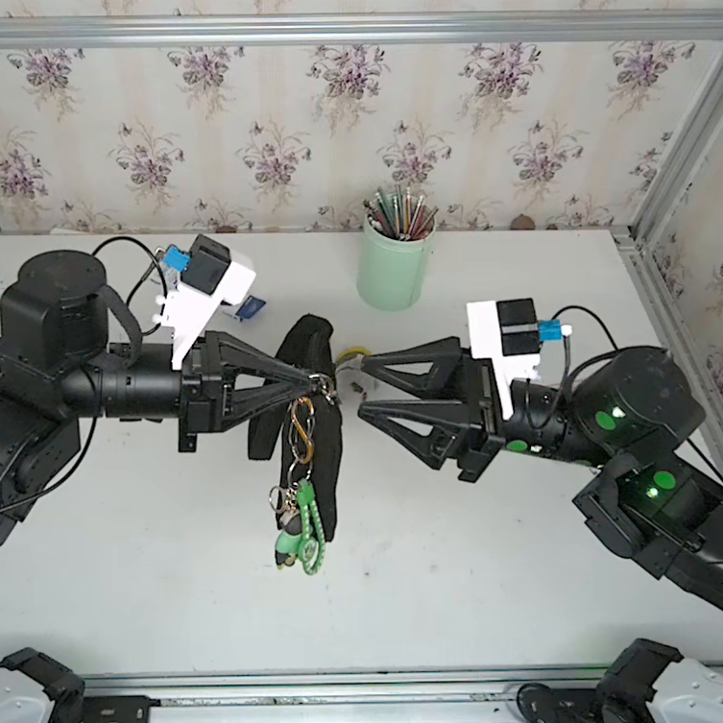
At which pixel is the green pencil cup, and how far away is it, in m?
(391, 277), 1.118 m
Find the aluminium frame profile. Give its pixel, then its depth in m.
(558, 20), 0.964 m
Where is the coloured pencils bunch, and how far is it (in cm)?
(403, 215), 107.3 cm
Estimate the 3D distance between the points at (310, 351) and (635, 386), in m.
0.33
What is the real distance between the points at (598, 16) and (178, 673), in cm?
100.4
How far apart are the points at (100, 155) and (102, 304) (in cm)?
75.1
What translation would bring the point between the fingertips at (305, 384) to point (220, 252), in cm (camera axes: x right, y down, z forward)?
-6.2, -10.1, -5.8
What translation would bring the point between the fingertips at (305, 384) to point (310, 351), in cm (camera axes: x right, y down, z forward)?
0.9, -1.2, 17.1
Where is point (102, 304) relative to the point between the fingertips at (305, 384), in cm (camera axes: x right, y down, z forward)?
-13.9, -6.4, -8.0
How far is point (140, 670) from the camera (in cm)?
79.8
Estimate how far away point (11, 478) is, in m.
0.44
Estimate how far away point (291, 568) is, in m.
0.62
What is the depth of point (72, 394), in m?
0.50
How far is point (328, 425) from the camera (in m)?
0.57
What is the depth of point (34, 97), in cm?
107.8
